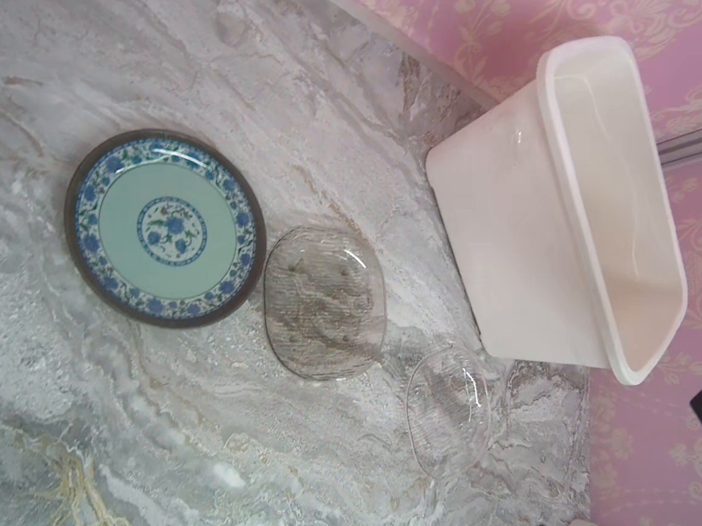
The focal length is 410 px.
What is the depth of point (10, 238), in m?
0.283
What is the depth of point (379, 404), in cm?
46.0
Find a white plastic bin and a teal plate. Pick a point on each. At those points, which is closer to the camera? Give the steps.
White plastic bin: at (548, 180), depth ≈ 40.0 cm
Teal plate: at (166, 229), depth ≈ 34.0 cm
Compare the depths: 34.0 < 40.0
Answer: teal plate
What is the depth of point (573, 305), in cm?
43.2
